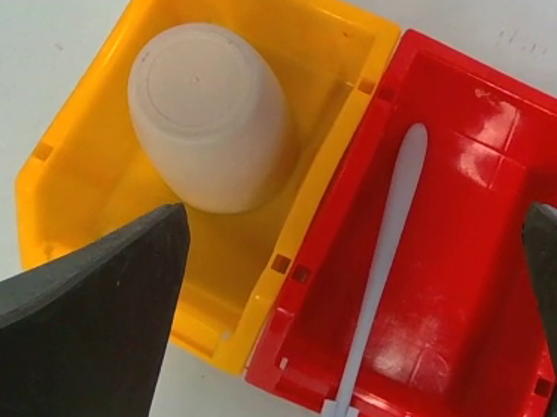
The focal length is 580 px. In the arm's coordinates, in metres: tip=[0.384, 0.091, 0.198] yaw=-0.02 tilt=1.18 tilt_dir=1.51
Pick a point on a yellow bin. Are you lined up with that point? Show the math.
Yellow bin: pixel (88, 177)
Going straight down, the gripper lands at: (330, 275)
Gap right in the image ≈ -0.120 m
Gap up in the image ≈ 0.043 m
Image right, in the arm's axes = (cos(yaw), sin(yaw)) = (cos(-0.02), sin(-0.02)) = (1.000, -0.020)
Image up, in the arm's axes = (-sin(yaw), cos(yaw)) = (0.020, 1.000)
Move = gap right * image right + gap up * image up = -0.120 * (1.000, -0.020) + 0.043 * (0.020, 1.000) = (-0.119, 0.045) m
Goal = tip + move = (0.384, 0.091) + (-0.119, 0.045) = (0.265, 0.136) m
Length of the move = sqrt((-0.119)^2 + 0.045^2) = 0.127 m
Lined up (within 0.02 m)? 0.127 >= 0.02, so no
